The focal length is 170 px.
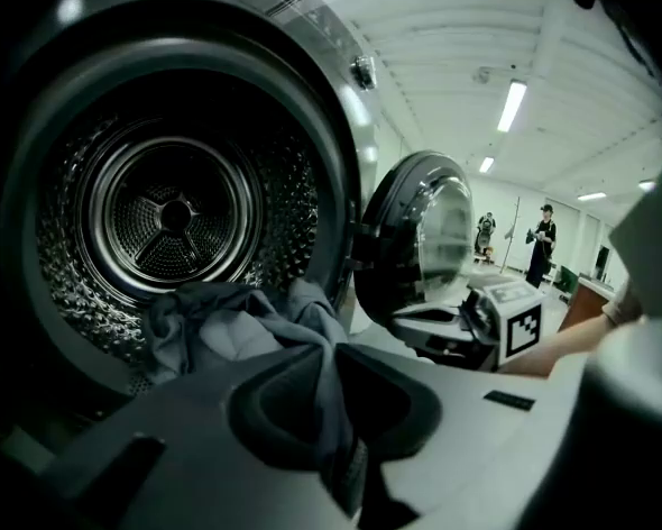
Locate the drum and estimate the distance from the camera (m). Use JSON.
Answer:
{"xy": [174, 212], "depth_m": 0.380}

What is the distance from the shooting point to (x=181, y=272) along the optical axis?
439 mm

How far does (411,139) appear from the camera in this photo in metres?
3.040

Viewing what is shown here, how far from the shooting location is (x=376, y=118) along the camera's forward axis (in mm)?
261

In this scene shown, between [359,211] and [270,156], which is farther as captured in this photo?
[270,156]

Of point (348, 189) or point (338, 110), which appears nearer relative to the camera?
point (338, 110)

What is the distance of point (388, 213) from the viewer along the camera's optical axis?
0.276 m

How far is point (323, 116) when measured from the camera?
0.175 metres

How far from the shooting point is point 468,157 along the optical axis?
3.319 m

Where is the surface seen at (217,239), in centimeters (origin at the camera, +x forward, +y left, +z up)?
(51.7, 39.6, 8.8)

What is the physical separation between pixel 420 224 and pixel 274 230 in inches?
18.62

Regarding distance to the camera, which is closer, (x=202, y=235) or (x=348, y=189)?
(x=348, y=189)

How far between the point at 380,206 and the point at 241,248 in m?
0.516

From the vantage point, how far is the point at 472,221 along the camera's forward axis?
0.398 meters

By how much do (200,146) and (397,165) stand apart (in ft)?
1.792

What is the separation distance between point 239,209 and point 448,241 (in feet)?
2.114

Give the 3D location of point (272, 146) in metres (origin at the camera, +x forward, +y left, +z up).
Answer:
(0.394, 0.161, 0.327)

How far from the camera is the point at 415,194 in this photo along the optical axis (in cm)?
28.2
